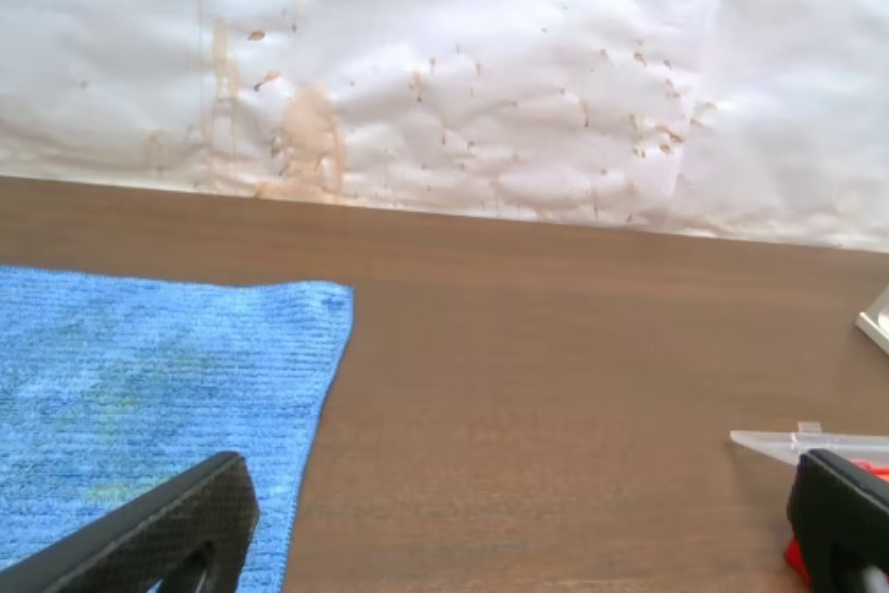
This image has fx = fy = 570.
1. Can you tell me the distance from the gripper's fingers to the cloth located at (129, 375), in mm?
around 337 millimetres
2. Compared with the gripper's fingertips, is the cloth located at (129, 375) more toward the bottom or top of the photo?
top
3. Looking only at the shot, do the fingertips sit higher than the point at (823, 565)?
yes
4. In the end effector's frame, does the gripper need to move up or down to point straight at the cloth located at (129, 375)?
down
